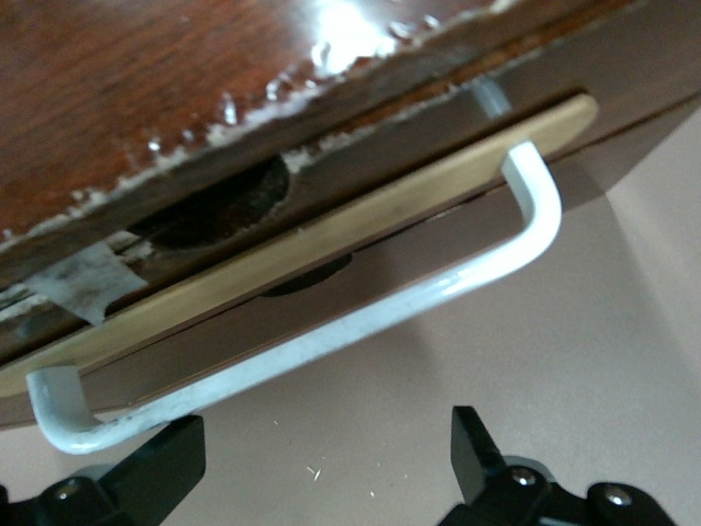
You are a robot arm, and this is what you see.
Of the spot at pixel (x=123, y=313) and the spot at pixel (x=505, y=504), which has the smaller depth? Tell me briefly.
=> The spot at pixel (x=505, y=504).
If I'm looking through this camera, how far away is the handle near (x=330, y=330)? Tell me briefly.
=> Roughly 11.5 centimeters from the viewpoint.
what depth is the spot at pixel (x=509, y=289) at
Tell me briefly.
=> 26.2 centimeters.
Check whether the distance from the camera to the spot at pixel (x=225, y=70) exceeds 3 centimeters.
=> Yep
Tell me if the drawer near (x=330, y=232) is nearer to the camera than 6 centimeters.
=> Nope
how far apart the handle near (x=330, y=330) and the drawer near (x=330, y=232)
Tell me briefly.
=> I get 2.8 centimeters.
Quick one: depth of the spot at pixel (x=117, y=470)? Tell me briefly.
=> Close to 10.7 centimeters.
